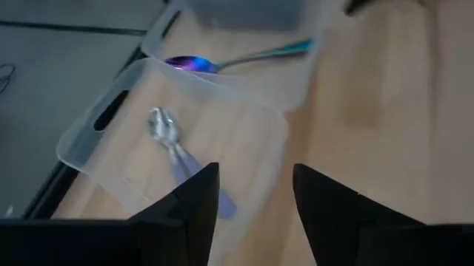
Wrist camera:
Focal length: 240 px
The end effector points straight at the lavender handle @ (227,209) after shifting 0.021 meters to the left and 0.097 meters down.
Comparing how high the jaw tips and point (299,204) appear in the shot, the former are higher.
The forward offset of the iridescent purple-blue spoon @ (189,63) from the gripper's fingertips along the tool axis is 0.238 meters.
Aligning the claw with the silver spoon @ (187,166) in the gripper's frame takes 0.069 meters to the left and 0.071 meters down.
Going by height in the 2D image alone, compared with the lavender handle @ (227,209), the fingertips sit higher.
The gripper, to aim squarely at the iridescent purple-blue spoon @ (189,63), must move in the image up.
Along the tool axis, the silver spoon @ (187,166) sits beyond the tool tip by 0.146 meters.
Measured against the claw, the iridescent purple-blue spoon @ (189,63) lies left.
